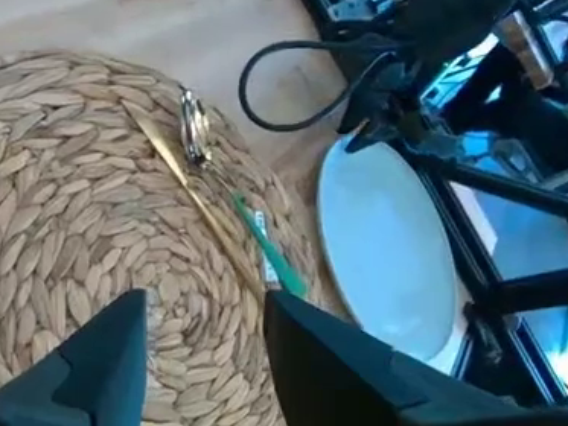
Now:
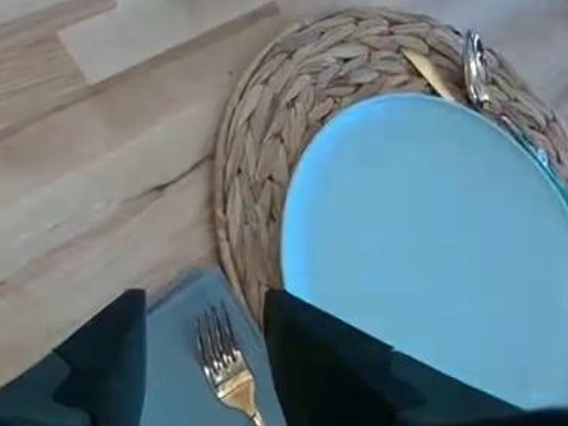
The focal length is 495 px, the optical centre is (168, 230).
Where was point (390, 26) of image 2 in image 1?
[111, 75]
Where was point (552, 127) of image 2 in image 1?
[270, 190]
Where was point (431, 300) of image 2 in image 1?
hidden
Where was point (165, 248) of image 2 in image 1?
out of view
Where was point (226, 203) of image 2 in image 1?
out of view
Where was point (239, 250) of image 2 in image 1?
out of view
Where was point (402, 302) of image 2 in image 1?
hidden
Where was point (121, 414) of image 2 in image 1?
on the gripper
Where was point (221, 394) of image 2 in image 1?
out of view
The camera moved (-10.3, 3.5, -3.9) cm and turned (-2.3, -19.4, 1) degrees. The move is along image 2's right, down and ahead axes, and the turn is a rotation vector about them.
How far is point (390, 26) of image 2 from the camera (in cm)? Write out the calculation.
Match in image 1: (111, 75)
Lens distortion: small
Corrected for the turn = (111, 75) rotated by (2.3, 19.4, -1) degrees = (278, 49)
Parallax in x = 278 − 390 = -112 px
Pixels from centre = 278 − 168 = 110 px
Depth = (focal length × move right − pixels from centre × move ahead) / parallax = (495 × (-10.3) − 110 × (-3.9)) / (-112) = (-5098.5 − (-429)) / (-112) = -4669.5 / (-112) = 41.7 cm
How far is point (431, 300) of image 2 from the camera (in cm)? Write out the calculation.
Match in image 1: hidden, so can't triangulate
Depth ≈ 35.1 cm
